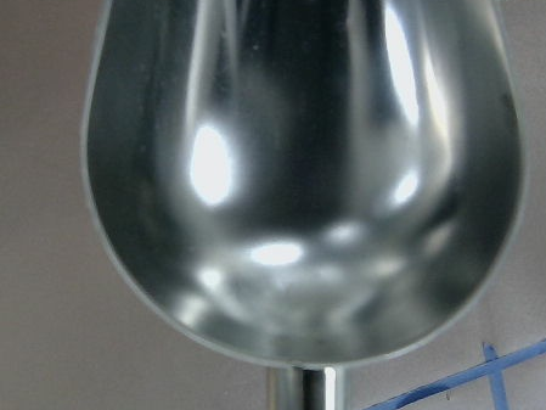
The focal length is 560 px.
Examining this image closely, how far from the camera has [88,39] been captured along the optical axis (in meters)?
0.293

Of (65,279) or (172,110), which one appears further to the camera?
(65,279)

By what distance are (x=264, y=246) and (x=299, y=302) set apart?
0.057ft

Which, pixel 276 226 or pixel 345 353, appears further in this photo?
pixel 276 226

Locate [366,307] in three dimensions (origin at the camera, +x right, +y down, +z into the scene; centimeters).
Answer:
(2.3, 2.5, 13.8)

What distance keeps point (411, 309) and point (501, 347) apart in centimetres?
29.8

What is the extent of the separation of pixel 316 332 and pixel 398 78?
0.238 ft

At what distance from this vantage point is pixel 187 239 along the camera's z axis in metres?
0.144

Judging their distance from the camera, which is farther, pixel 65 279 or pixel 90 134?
pixel 65 279

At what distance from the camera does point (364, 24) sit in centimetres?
15.4

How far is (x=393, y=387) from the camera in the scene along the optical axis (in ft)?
1.283

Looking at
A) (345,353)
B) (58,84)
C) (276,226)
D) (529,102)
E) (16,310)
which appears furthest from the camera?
(529,102)

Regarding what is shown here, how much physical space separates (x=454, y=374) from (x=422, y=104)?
0.971 feet

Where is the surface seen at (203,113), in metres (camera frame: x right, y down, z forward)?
(-0.018, -0.024, 0.149)

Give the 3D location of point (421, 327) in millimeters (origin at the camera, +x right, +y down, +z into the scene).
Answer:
(36, 30, 139)

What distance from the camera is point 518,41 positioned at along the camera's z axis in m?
0.343

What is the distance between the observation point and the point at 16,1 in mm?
281

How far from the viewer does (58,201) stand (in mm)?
312

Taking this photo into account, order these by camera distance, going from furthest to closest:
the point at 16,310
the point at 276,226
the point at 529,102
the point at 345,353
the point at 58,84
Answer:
the point at 529,102 > the point at 16,310 > the point at 58,84 > the point at 276,226 > the point at 345,353

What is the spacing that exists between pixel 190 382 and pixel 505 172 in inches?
9.95

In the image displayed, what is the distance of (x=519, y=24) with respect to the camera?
0.340 m

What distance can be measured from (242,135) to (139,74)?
0.033 meters

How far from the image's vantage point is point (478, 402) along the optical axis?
409 millimetres
